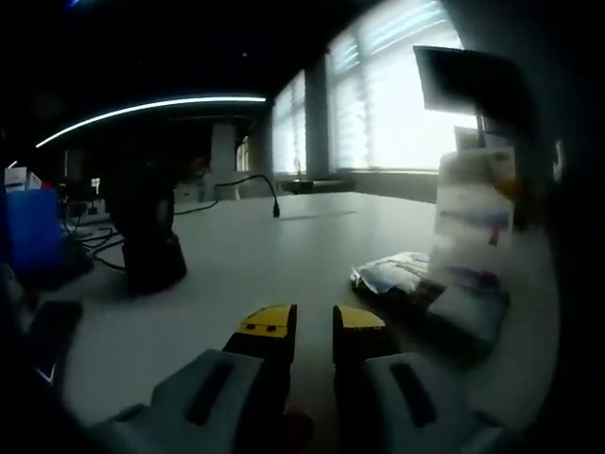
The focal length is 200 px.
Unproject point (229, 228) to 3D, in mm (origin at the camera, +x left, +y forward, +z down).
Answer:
(212, 511, 20)

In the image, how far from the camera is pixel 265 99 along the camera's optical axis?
138.40 inches

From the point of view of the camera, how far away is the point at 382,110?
1.536 metres

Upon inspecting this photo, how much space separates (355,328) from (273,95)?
14.409 feet

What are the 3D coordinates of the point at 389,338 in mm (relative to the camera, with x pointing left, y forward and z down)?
(-38, 76, 54)

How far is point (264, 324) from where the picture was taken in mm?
87

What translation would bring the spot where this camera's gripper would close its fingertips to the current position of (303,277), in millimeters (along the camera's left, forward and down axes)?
(2, 109, 17)

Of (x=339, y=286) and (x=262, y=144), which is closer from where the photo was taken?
(x=339, y=286)

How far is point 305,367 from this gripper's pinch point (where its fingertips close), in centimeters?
4.8

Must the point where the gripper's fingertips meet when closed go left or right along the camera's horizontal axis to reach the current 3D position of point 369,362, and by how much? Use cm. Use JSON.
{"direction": "right", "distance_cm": 2.5}

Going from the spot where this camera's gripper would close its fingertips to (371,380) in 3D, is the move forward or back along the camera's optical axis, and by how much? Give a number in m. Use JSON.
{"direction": "back", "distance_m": 0.075}

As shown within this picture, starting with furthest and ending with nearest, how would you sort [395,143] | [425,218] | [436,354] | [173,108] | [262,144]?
[262,144]
[173,108]
[395,143]
[425,218]
[436,354]

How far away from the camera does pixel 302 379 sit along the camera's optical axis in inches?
3.66

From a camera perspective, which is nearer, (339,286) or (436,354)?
(436,354)

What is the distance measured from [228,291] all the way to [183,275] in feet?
0.267

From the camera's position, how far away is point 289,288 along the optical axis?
0.210m

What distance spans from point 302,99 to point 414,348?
11.053 ft

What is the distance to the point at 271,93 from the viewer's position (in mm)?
3429

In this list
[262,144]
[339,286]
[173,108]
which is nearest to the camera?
[339,286]

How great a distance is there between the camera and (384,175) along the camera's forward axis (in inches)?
65.57

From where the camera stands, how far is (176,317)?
0.141 m

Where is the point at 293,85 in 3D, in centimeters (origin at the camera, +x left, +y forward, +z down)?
(25.8, 300.3, -242.3)

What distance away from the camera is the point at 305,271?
25.1 cm

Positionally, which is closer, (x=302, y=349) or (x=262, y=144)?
(x=302, y=349)

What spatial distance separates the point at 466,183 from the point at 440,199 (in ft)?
0.197

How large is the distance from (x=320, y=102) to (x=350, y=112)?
0.626m

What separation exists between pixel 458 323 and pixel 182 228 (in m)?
0.654
